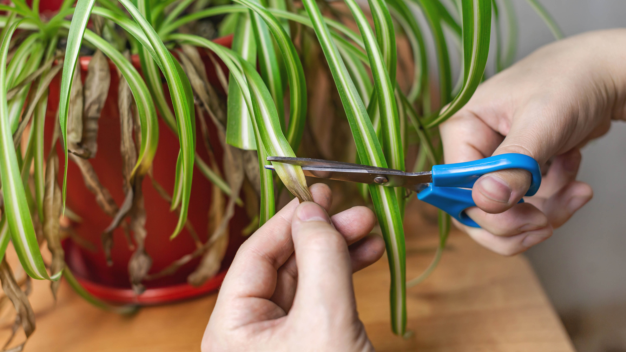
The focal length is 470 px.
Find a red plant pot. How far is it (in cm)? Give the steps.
Position in the image: (154, 209)
Edge pixels: (111, 64), (160, 301)
Apparent size = sqrt((160 - 111)^2 + (301 - 64)^2) = 242 px
Actual size ≈ 16.9 cm
Distance = focal length * actual size / apparent size = 470 * 16.9 / 242 = 32.8 cm
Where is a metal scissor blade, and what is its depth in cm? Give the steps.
Position in the image: (366, 175)
Edge pixels: (266, 165), (430, 181)
Apparent size = sqrt((430 - 266)^2 + (181 - 165)^2) = 165 px
Actual size ≈ 8.4 cm
Distance = focal length * actual size / apparent size = 470 * 8.4 / 165 = 23.9 cm
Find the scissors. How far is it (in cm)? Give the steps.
Position in the image: (424, 183)
Edge pixels: (267, 168), (539, 185)
Apparent size = sqrt((539 - 267)^2 + (185 - 168)^2) = 273 px
Actual size ≈ 13.8 cm
Distance = focal length * actual size / apparent size = 470 * 13.8 / 273 = 23.8 cm
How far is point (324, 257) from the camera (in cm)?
19.9
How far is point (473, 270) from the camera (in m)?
0.377
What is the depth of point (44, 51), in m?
0.277
